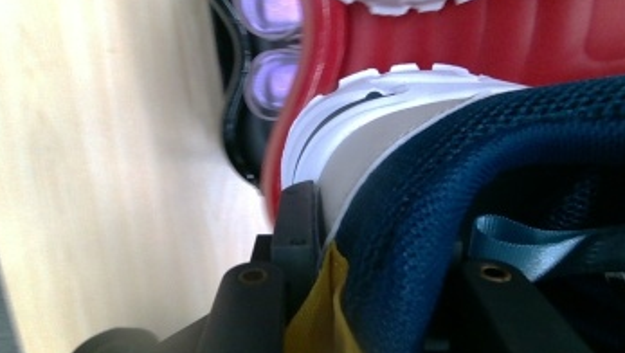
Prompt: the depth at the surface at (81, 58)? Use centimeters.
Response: 41.0 centimetres

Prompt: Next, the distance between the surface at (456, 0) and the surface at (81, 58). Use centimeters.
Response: 39.3 centimetres

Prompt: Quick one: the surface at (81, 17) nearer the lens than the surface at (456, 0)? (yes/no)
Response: no

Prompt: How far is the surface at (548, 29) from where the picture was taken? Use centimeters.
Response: 15.5 centimetres

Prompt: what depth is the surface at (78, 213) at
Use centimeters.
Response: 44.2 centimetres

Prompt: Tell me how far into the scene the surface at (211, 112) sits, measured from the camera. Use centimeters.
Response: 46.0 centimetres

